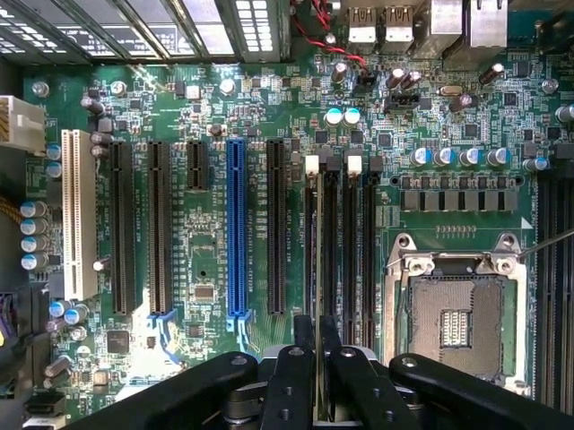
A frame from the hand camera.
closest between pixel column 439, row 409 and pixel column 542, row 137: Pixel column 439, row 409.
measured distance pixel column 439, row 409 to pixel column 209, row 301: 12.9 centimeters.
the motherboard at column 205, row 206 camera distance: 19.0 centimeters.
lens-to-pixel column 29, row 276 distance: 19.0 centimeters.
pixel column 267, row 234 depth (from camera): 18.8 centimeters.
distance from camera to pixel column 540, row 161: 17.9 centimeters.
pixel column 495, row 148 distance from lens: 18.7 centimeters.
